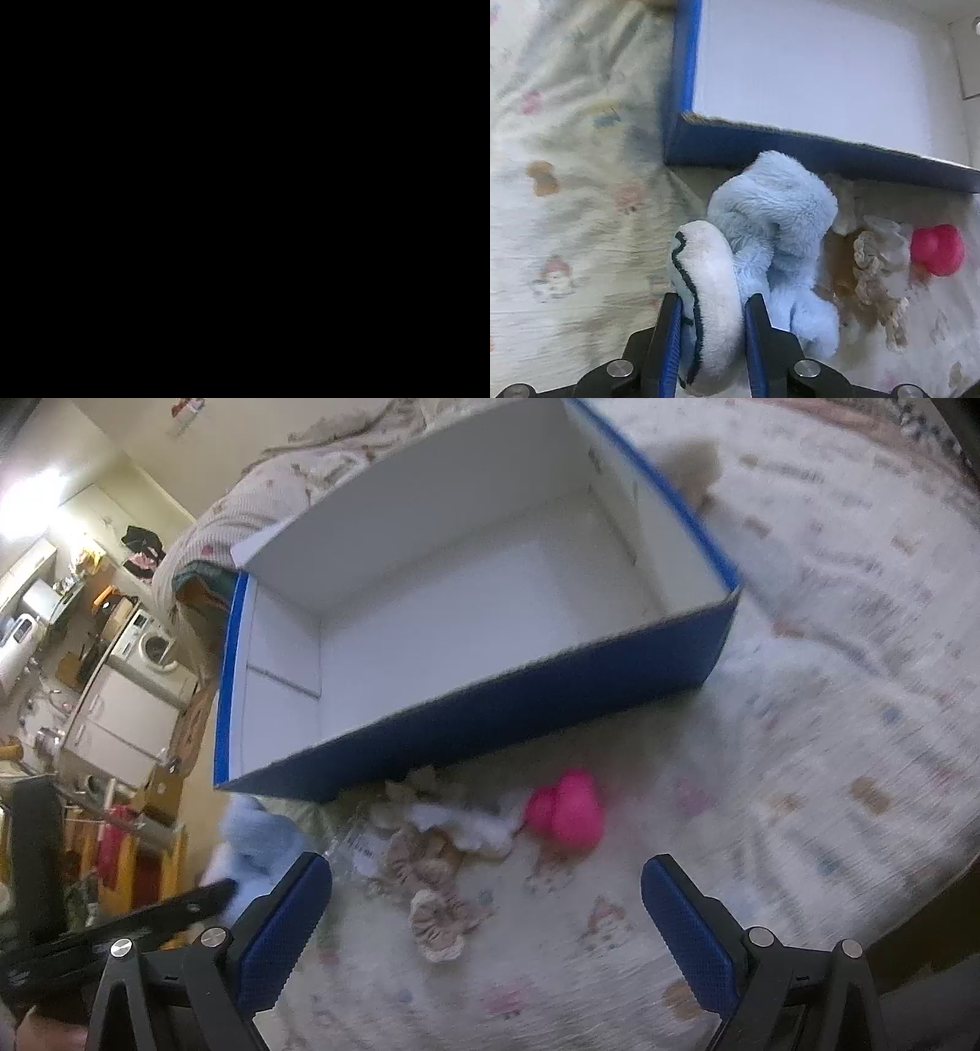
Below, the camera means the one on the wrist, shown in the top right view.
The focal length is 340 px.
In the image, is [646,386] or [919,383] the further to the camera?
[919,383]

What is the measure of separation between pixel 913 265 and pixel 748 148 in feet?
0.62

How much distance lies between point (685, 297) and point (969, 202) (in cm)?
33.7

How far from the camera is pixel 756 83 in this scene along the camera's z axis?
26.7 cm

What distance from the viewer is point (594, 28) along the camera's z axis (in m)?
0.26

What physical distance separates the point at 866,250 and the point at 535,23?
32.1 centimetres

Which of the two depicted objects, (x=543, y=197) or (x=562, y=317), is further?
(x=543, y=197)

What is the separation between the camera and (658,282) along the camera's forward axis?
8.18 inches

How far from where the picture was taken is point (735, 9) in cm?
27.1

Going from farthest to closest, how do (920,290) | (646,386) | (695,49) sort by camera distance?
1. (920,290)
2. (695,49)
3. (646,386)

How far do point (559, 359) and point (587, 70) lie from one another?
8.55 inches

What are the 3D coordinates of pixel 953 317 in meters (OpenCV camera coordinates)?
(0.205, 0.106, 0.258)

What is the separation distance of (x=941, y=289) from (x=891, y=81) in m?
0.20

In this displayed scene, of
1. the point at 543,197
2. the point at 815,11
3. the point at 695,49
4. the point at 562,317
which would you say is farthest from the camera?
the point at 815,11

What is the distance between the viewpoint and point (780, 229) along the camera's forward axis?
12.3 cm

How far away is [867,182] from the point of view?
0.902 feet

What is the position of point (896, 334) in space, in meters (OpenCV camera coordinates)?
(0.108, 0.087, 0.195)

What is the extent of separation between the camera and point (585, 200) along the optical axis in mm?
214

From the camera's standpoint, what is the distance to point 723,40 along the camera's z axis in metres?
0.27

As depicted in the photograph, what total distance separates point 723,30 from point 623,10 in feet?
0.32

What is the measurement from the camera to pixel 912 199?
28.5cm

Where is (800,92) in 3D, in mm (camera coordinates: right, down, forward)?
(56, -90, 276)

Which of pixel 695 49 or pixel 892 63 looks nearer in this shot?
pixel 695 49
